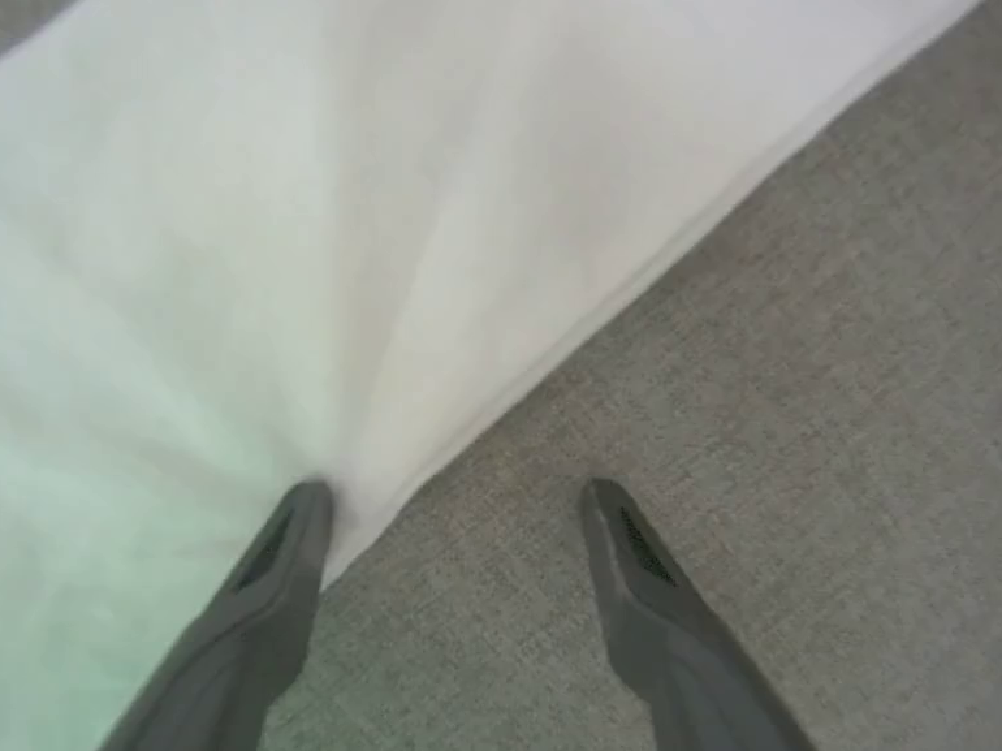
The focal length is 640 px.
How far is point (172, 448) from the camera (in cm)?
9.4
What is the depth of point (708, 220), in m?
0.10
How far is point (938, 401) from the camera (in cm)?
10.9
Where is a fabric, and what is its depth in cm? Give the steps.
Position in the image: (233, 249)
Opposite edges: (22, 46), (414, 488)
Size in the image = √((414 - 22)² + (488 - 46)²) = 591 px
Real size ≈ 9.1 cm
Distance = focal length · real size / size in the image = 640 · 9.1 / 591 = 9.9 cm
